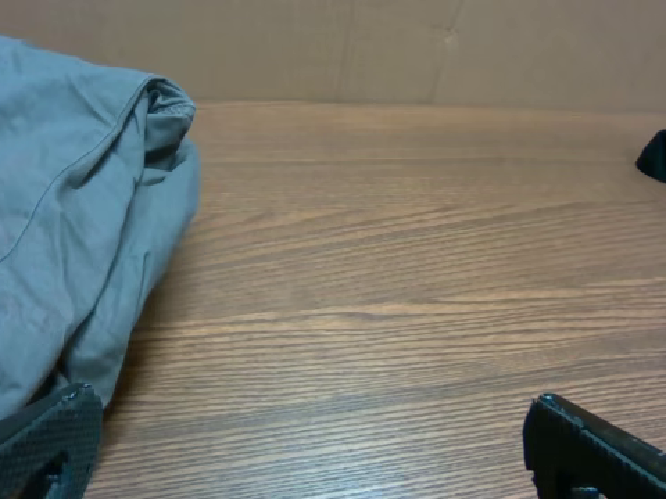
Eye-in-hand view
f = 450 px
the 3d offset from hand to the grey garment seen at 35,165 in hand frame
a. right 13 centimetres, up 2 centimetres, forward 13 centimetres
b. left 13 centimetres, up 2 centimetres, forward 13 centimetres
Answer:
b.
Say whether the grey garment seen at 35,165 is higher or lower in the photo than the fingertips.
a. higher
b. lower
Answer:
a.
